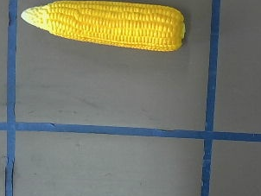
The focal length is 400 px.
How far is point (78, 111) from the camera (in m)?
0.484
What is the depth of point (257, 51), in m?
0.475
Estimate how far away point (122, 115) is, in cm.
48.4
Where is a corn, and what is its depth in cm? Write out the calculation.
Pixel: (106, 25)
Endpoints: (23, 12), (185, 31)
Apparent span = √((185 − 23)² + (31 − 12)²) = 163 px
True span ≈ 18.3 cm
Distance from the camera = focal length × true span ÷ apparent span = 400 × 18.3 ÷ 163 = 44.9 cm
